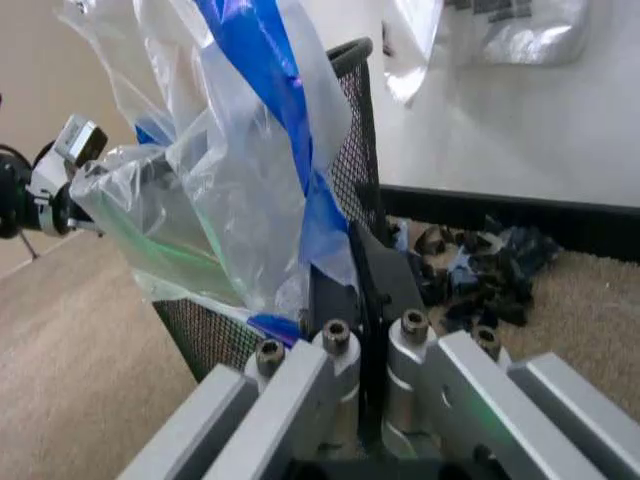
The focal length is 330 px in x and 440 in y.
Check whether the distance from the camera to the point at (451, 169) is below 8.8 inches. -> No
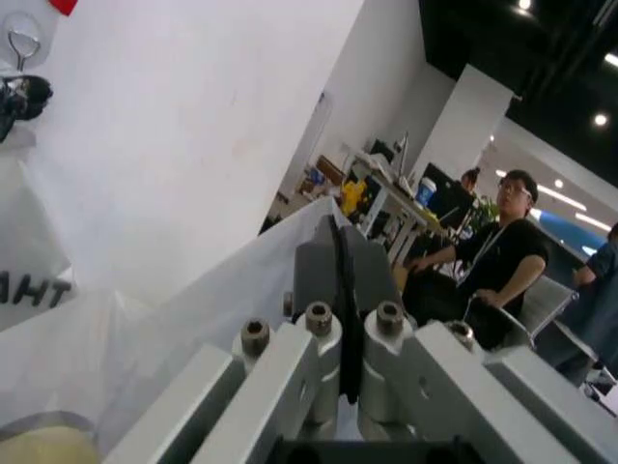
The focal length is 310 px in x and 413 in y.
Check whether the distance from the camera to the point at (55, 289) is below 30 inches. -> Yes
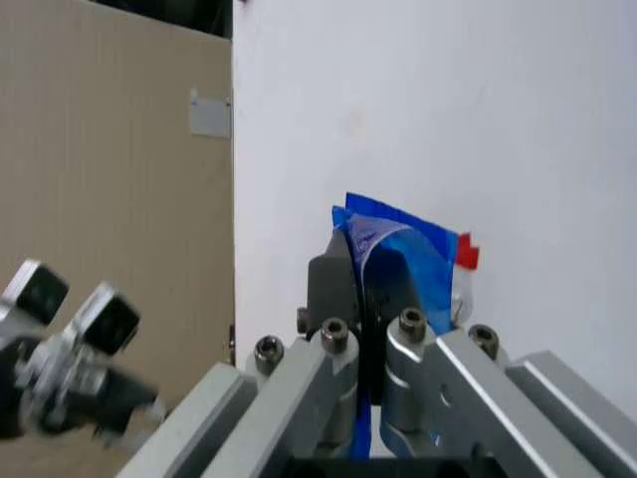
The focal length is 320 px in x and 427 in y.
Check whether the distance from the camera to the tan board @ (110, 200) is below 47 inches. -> No
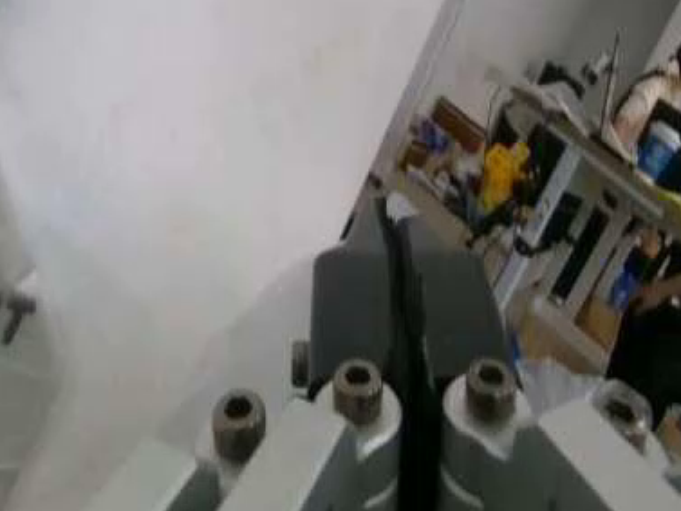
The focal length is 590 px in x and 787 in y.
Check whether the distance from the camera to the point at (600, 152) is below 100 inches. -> Yes
